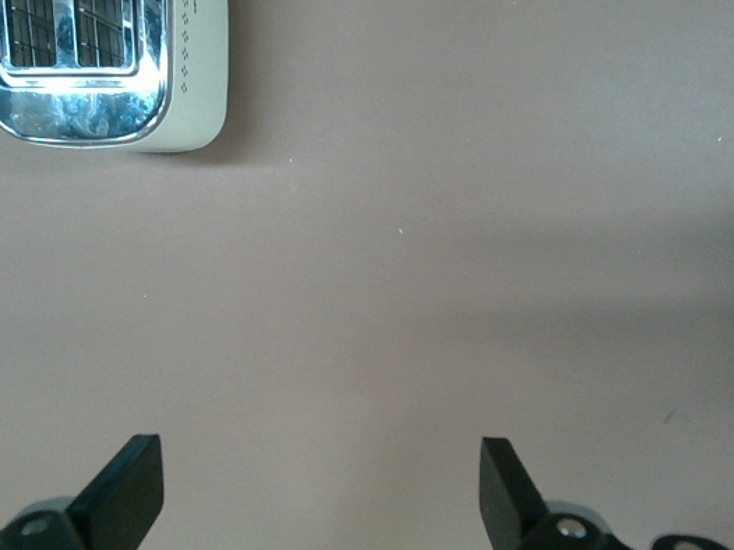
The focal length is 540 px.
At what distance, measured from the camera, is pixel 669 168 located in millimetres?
568

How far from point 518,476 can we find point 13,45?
0.46m

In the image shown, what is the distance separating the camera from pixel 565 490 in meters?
0.64

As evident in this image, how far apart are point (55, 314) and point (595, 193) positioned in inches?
24.35

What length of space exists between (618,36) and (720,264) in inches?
10.45

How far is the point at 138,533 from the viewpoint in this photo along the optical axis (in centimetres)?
13.5

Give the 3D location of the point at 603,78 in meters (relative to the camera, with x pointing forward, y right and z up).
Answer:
(0.552, 0.242, 0.201)

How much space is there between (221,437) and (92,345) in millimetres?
185

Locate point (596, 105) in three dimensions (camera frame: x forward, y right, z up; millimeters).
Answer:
(557, 237, 175)

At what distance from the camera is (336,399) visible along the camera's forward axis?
627 mm

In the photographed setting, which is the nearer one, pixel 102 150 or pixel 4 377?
pixel 102 150

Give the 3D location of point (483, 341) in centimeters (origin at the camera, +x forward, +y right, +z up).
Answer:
(61.0, 13.0, -7.4)

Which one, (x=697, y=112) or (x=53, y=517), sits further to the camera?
(x=697, y=112)

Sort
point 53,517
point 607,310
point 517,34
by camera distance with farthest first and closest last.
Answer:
point 607,310 > point 517,34 > point 53,517

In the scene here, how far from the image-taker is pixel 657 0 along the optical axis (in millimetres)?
537

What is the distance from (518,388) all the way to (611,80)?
34.4 centimetres

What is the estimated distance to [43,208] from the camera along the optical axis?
59.1cm

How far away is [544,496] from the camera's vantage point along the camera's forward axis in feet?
2.12

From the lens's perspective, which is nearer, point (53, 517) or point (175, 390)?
point (53, 517)

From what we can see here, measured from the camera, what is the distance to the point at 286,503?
2.149 ft

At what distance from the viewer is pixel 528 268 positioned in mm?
592

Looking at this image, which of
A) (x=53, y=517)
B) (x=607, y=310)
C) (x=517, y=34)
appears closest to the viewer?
(x=53, y=517)

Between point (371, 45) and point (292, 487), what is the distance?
0.51 metres
